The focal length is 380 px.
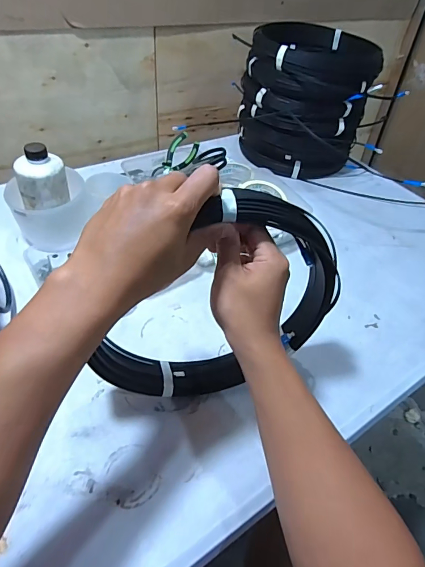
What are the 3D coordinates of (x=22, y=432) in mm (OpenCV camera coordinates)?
(-116, 91, 243)

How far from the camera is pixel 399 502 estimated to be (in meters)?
1.05

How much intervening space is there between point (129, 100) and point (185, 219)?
0.79 meters

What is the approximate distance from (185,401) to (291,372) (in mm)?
194

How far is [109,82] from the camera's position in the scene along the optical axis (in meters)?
0.88

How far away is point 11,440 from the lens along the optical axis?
237 mm

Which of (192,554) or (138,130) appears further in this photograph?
(138,130)

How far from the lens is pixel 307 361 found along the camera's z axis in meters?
0.53

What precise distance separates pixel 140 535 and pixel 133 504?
0.096ft

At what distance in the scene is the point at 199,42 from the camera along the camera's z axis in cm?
90.9

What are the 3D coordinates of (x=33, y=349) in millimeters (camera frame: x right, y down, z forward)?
(-115, 42, 251)

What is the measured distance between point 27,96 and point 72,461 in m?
0.74

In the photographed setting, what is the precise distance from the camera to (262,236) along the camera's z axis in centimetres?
36.0

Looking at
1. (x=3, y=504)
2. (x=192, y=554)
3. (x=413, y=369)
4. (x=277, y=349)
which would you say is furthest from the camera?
(x=413, y=369)

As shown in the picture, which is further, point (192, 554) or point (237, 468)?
point (237, 468)

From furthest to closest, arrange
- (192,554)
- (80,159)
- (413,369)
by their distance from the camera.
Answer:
(80,159) → (413,369) → (192,554)

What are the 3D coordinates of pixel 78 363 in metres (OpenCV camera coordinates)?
(-0.092, 0.054, 0.266)

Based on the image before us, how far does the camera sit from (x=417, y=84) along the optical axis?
1.27 m

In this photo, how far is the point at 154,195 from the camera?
27.8 cm

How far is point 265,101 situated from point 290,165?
15.2cm

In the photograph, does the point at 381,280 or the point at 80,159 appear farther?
the point at 80,159

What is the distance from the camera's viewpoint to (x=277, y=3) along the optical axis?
3.135 feet

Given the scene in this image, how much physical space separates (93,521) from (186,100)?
95.6 centimetres
